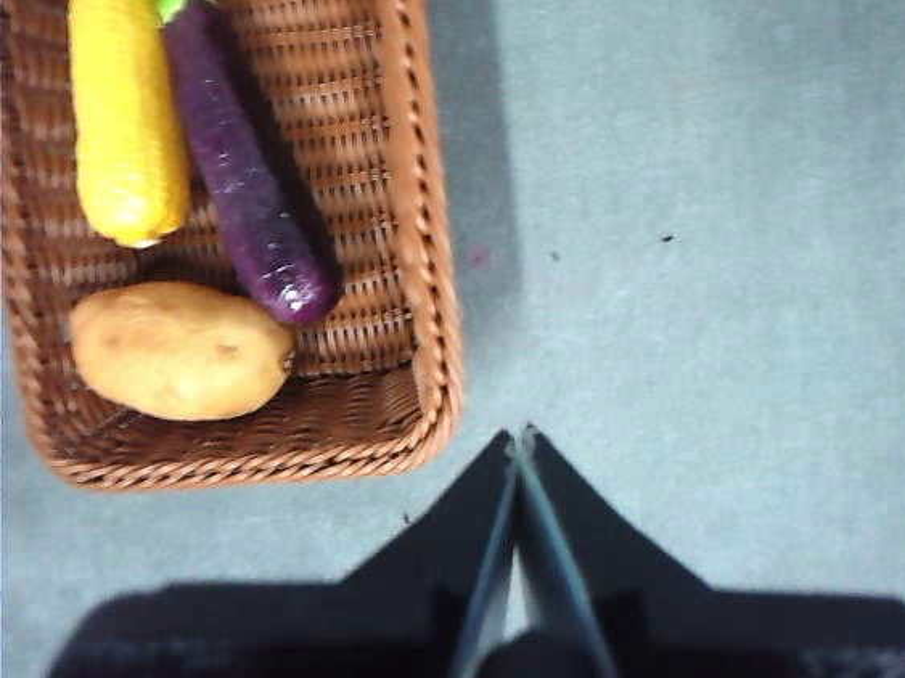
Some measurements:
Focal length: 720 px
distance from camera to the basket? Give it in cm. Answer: 34.3 centimetres
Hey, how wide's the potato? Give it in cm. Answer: 6.0 centimetres
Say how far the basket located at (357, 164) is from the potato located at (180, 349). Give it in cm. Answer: 11.4 centimetres
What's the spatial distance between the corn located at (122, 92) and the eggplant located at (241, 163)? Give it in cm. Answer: 5.6 centimetres
